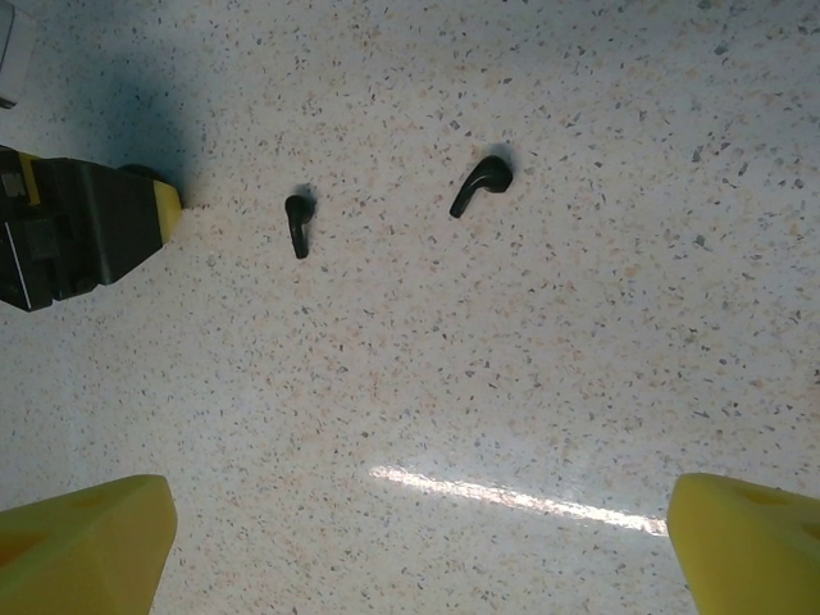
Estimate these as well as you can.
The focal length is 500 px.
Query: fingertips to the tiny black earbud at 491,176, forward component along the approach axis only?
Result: Around 14.5 centimeters forward.
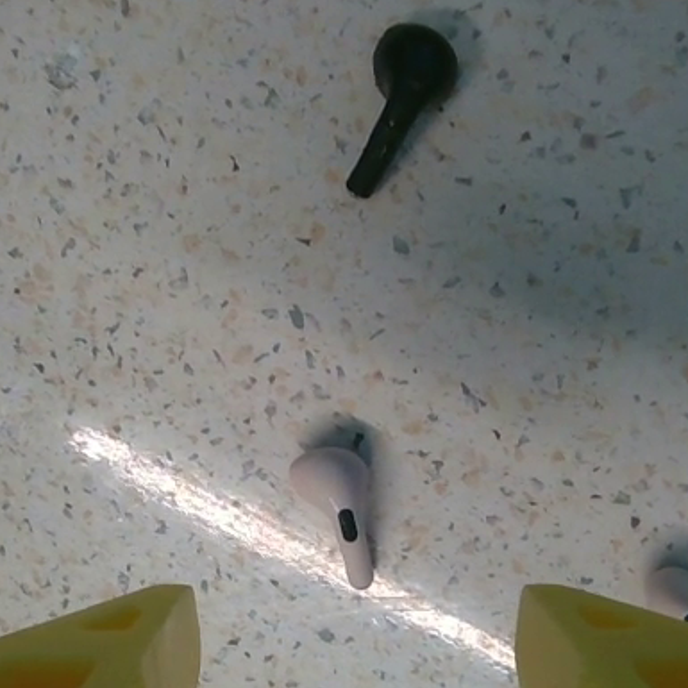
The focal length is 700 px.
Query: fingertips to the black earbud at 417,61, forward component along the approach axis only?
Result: Around 6.9 centimeters forward.
